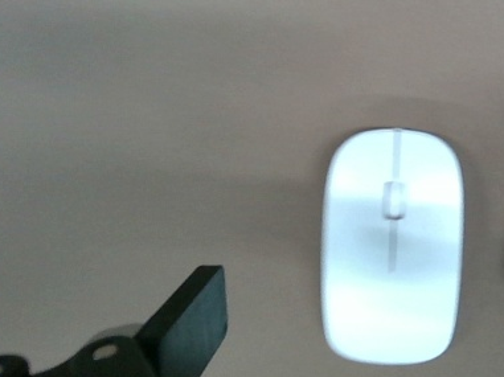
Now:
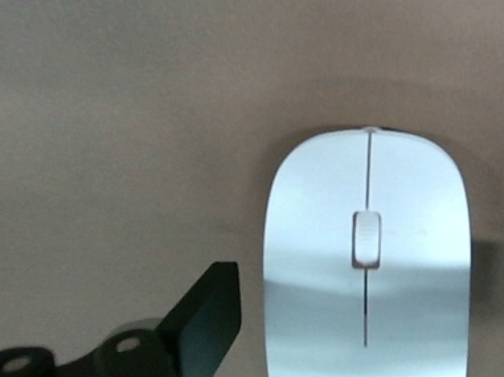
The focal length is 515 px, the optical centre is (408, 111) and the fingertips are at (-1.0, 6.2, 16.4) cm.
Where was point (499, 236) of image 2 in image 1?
[480, 203]
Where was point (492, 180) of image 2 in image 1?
[477, 166]
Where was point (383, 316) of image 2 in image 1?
[402, 252]
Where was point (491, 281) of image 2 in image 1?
[475, 234]
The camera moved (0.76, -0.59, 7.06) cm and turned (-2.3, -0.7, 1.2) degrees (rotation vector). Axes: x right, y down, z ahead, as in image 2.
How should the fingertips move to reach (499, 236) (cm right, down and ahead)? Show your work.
Same point in image 1: (480, 203)
Lens distortion: small
With the camera's turn undone = (480, 203) rotated by (2.3, 0.7, -1.2) degrees = (488, 180)
Disparity in y = 180 - 236 = -56 px
Pixels from centre = 180 - 111 = 69 px
Depth = (focal length * move down - pixels from centre * move ahead) / disparity = (515 * (-0.59) - 69 * 7.06) / (-56) = (-303.85 - 487.14) / (-56) = -790.99 / (-56) = 14.1 cm
Right of the camera = (x - centre x) * depth / focal length = (499 - 408) * 14.1 / 515 = 2.5 cm
Down from the camera = (y - centre y) * depth / focal length = (236 - 111) * 14.1 / 515 = 3.4 cm
From the fingertips = (right, down, depth) - fingertips = (2.5, 3.4, 14.1) - (-1.0, 6.2, 16.4) = (3.5, -2.8, -2.3) cm
Between the fingers? no
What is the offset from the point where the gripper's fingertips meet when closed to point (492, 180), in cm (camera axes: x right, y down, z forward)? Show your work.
Same point in image 1: (477, 166)
Lens distortion: small
With the camera's turn undone = (477, 166) rotated by (2.3, 0.7, -1.2) degrees = (484, 144)
Disparity in y = 144 - 180 = -36 px
Pixels from centre = 144 - 111 = 33 px
Depth = (focal length * move down - pixels from centre * move ahead) / disparity = (515 * (-0.59) - 33 * 7.06) / (-36) = (-303.85 - 232.98) / (-36) = -536.83 / (-36) = 14.9 cm
Right of the camera = (x - centre x) * depth / focal length = (492 - 408) * 14.9 / 515 = 2.4 cm
Down from the camera = (y - centre y) * depth / focal length = (180 - 111) * 14.9 / 515 = 2.0 cm
From the fingertips = (right, down, depth) - fingertips = (2.4, 2.0, 14.9) - (-1.0, 6.2, 16.4) = (3.4, -4.2, -1.5) cm
Between the fingers? no
